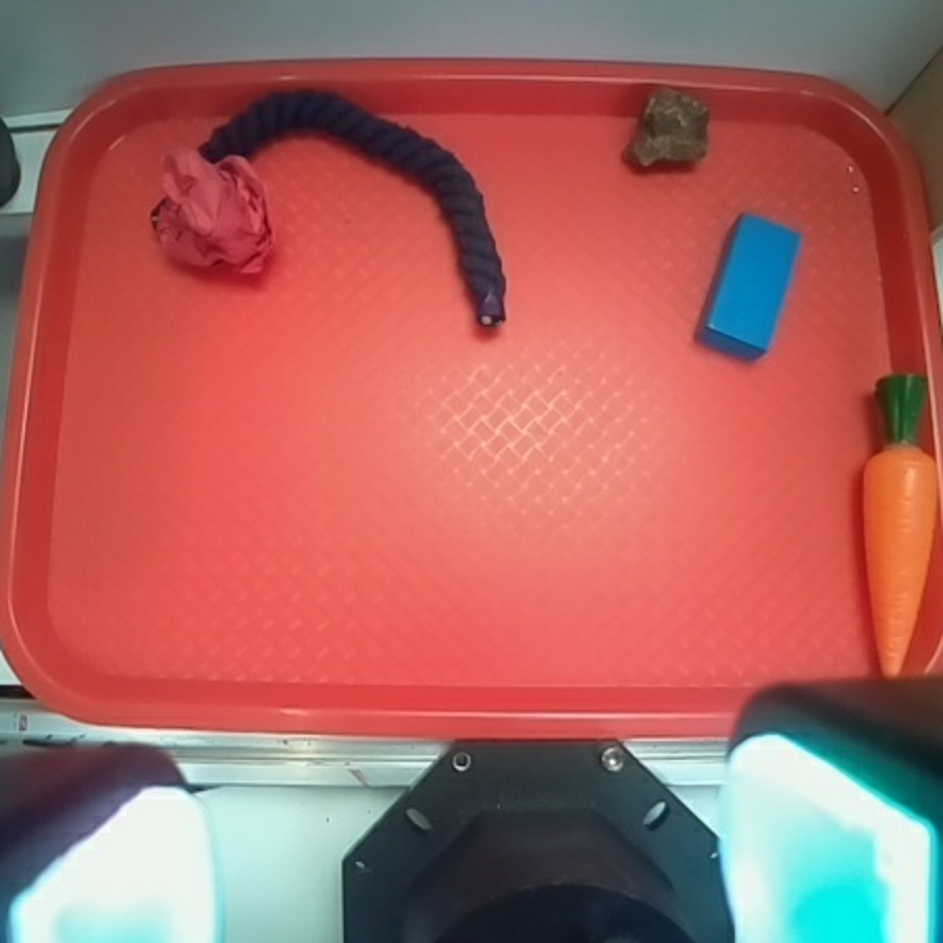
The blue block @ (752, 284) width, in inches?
The width of the blue block @ (752, 284) is 1.4 in.
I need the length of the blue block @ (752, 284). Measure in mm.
At full length, the blue block @ (752, 284) measures close to 66 mm.
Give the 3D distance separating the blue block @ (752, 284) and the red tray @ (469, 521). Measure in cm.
The 3D distance between the blue block @ (752, 284) and the red tray @ (469, 521) comes to 16.9 cm.
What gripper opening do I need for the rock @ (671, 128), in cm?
The true width of the rock @ (671, 128) is 3.4 cm.
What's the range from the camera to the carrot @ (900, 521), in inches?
From the viewpoint of this photo, the carrot @ (900, 521) is 11.5 in away.
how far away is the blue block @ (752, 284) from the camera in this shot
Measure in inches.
Along the camera's viewing axis, the blue block @ (752, 284) is 12.2 in out.
